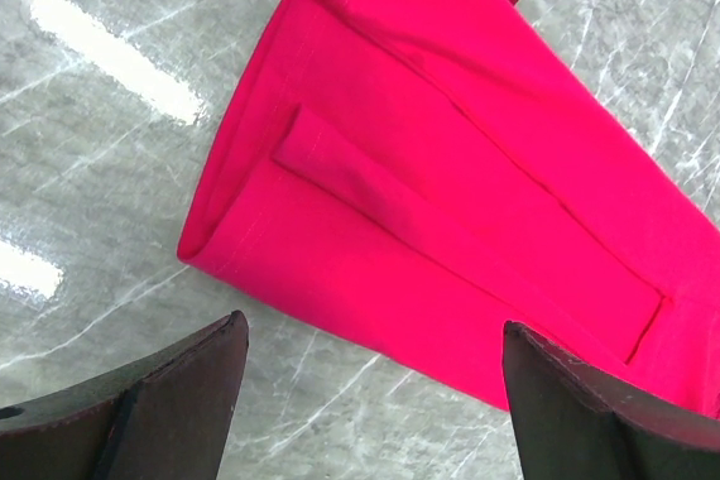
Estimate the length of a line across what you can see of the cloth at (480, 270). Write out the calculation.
Physical size: about 23.3 cm
Endpoints: (430, 375), (574, 77)
Apparent size = sqrt((574 - 430)^2 + (375 - 77)^2) = 331 px
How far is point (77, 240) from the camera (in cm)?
24.0
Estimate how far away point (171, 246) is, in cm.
26.0
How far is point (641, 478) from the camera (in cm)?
6.6
